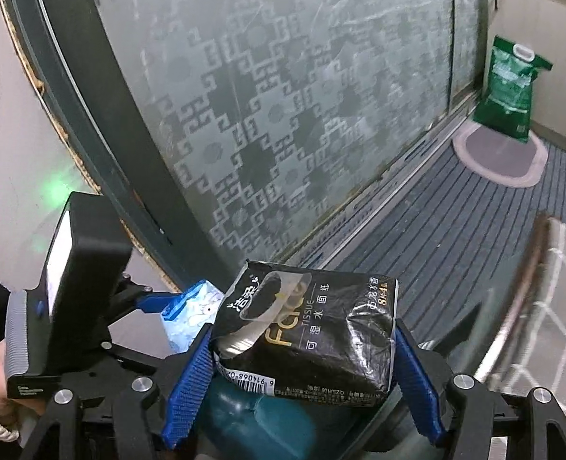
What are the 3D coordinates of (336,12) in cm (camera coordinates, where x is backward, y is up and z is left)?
(-36.1, 34.4, -7.6)

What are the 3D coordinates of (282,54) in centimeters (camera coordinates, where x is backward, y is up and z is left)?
(-34.8, 24.0, 0.4)

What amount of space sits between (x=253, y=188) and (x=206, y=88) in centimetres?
17.2

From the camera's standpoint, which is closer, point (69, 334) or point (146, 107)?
point (69, 334)

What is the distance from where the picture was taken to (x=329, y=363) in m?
0.090

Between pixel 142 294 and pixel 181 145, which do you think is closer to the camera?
pixel 142 294

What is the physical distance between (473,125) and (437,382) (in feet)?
4.223

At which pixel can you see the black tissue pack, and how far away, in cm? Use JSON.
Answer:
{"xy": [308, 336], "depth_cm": 9.8}

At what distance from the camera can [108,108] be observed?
0.232 meters

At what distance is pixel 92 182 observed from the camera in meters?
0.231

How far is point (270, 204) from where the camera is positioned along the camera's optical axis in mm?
478

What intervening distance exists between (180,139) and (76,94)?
0.140 meters

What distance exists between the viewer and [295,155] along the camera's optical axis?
464 millimetres

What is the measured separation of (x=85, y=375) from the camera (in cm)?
11.7

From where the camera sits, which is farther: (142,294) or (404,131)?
(404,131)

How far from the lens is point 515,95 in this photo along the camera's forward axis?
814 millimetres

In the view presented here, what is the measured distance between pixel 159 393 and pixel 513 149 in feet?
4.261

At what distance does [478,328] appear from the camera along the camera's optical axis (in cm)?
18.5
